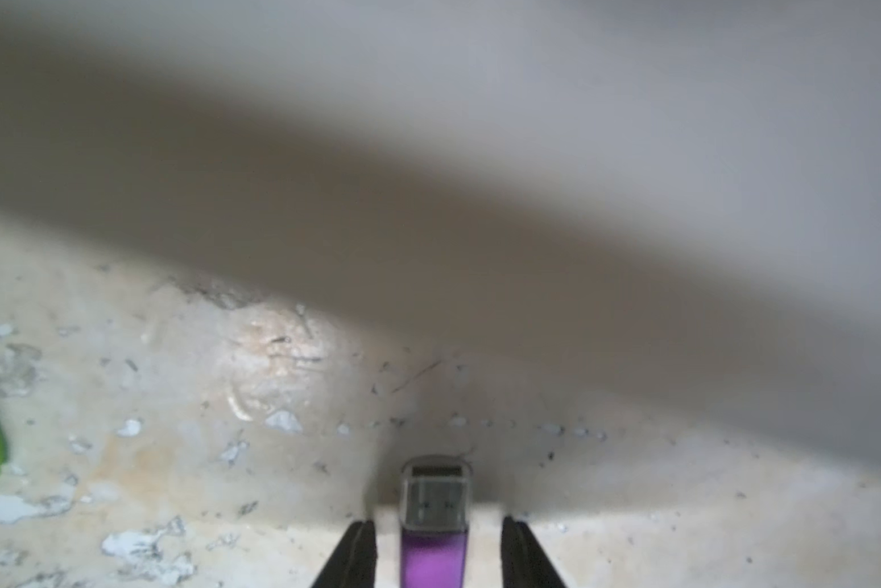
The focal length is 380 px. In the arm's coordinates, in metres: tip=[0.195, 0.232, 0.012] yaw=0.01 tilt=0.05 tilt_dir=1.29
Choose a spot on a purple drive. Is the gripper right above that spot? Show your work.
Purple drive: pixel (434, 505)
Going straight down, the gripper lands at: (426, 545)
Offset right in the image ~ 0.002 m
Offset up in the image ~ 0.012 m
Image right, in the arm's axes = (cos(yaw), sin(yaw)) = (cos(0.01), sin(0.01)) = (1.000, 0.010)
Image up, in the arm's axes = (-sin(yaw), cos(yaw)) = (-0.010, 1.000)
Move = offset right * image right + offset up * image up = 0.002 * (1.000, 0.010) + 0.012 * (-0.010, 1.000) = (0.002, 0.012) m
Goal = tip + move = (0.195, 0.232) + (0.002, 0.012) = (0.197, 0.244) m
Length of the move = sqrt(0.002**2 + 0.012**2) = 0.012 m
Lined up (within 0.02 m)? 0.012 < 0.02, so yes
